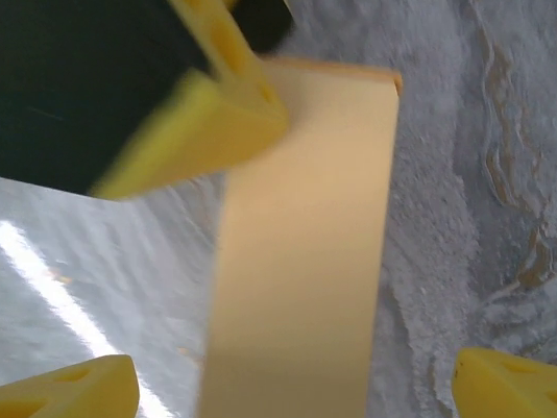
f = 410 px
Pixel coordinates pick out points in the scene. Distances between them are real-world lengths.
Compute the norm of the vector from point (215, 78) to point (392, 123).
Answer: approx. 2.1 inches
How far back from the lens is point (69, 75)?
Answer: approx. 2.3 inches
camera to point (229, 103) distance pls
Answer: approx. 2.6 inches
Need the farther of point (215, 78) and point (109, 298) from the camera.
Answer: point (109, 298)
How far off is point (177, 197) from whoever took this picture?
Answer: approx. 8.0 inches
